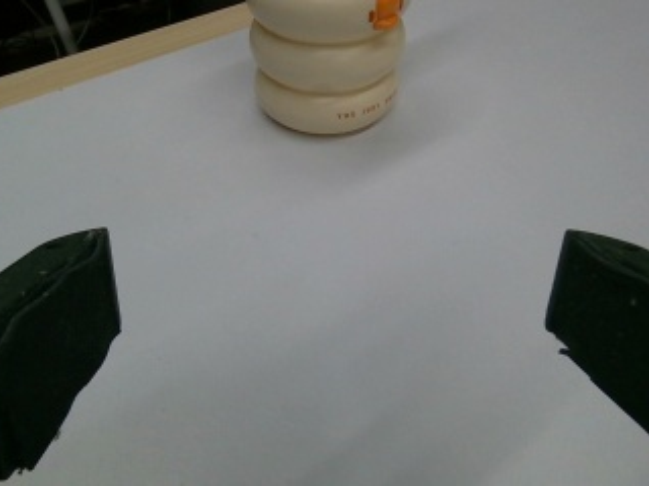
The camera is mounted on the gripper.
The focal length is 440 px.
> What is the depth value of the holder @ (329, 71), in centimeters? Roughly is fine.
26 centimeters
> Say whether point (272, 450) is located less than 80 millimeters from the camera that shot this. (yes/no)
No
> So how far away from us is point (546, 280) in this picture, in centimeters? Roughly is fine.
23 centimeters
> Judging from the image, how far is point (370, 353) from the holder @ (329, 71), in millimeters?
166 millimeters
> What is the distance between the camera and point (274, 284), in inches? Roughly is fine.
9 inches
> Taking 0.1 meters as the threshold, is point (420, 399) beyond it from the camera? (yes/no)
Yes
